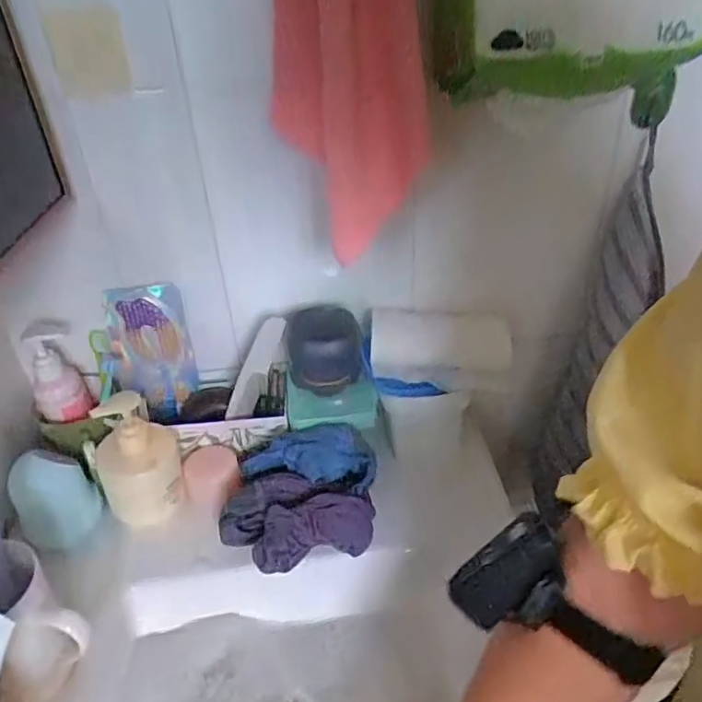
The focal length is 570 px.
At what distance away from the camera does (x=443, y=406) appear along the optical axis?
592 millimetres

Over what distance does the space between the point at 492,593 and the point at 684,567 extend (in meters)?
0.10

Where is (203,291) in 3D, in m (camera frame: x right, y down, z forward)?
(-0.190, -0.076, 0.739)

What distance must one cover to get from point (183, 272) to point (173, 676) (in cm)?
42.9

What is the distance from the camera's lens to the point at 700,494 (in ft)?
0.85

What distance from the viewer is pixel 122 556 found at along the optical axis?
55.7cm

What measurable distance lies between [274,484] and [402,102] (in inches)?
13.89

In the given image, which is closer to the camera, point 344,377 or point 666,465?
point 666,465

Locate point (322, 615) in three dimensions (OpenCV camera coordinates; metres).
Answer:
(-0.027, 0.252, 0.547)

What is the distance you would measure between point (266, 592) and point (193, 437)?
0.573 feet

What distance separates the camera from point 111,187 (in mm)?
534

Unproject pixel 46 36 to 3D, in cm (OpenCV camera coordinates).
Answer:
(-23.6, -24.4, 44.5)

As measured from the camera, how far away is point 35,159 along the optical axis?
1.579 feet

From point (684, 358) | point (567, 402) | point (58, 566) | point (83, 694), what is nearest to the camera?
point (684, 358)

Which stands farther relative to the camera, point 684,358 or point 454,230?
point 454,230

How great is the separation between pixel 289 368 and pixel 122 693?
0.32m

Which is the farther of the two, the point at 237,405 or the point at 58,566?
the point at 237,405

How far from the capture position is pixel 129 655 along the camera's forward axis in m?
0.51

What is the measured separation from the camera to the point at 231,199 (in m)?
0.62

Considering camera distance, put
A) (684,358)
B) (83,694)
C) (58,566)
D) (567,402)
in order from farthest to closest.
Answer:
(567,402)
(58,566)
(83,694)
(684,358)

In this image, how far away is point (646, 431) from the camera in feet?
0.89

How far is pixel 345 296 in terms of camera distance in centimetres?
78.0

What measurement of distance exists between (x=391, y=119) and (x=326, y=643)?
456mm
